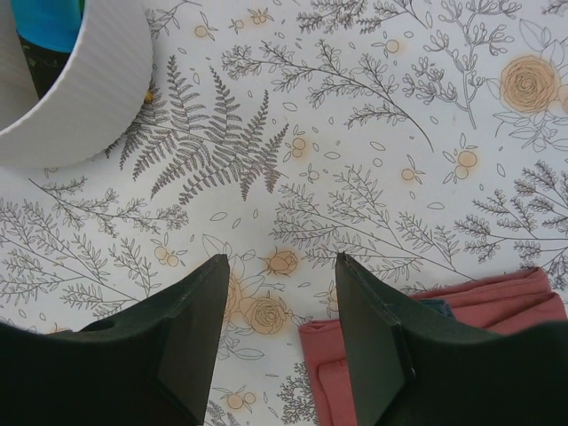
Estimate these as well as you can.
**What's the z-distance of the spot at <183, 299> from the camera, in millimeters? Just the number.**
93

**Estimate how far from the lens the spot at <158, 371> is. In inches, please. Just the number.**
2.7

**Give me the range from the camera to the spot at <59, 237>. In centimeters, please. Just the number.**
25.2

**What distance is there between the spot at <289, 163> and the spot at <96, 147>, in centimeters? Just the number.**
12.4

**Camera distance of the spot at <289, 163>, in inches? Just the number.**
9.6

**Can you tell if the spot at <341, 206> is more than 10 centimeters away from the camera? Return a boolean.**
True

